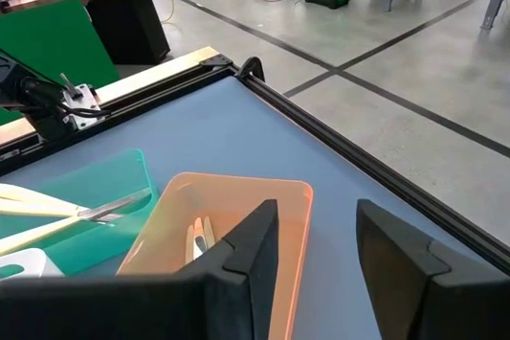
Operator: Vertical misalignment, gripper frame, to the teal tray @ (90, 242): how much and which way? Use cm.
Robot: down 16.2
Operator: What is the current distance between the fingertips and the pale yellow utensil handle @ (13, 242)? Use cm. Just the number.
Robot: 38.7
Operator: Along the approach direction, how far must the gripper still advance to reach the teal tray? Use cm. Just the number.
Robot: 22.1
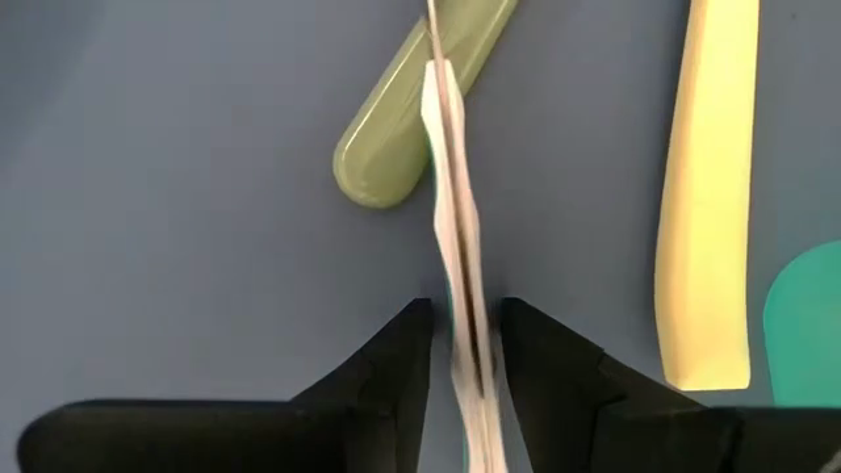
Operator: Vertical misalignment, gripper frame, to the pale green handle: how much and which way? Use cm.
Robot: up 3.9
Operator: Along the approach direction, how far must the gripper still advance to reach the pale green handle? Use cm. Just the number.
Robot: 0.6
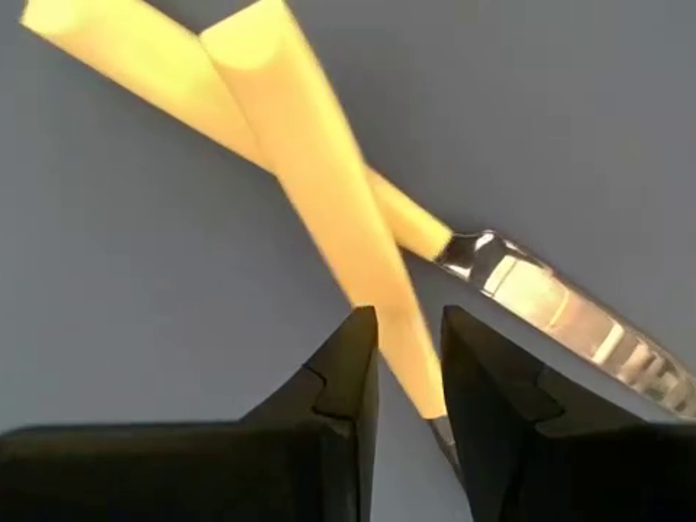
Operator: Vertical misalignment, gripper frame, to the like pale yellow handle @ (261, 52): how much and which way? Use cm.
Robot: up 6.1
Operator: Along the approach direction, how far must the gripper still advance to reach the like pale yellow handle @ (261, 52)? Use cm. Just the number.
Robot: 0.6
